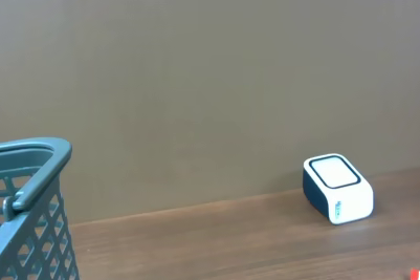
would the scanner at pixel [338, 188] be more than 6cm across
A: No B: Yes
B
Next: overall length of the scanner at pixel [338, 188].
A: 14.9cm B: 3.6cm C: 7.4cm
A
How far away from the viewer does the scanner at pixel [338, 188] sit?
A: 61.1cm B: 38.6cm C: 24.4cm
A
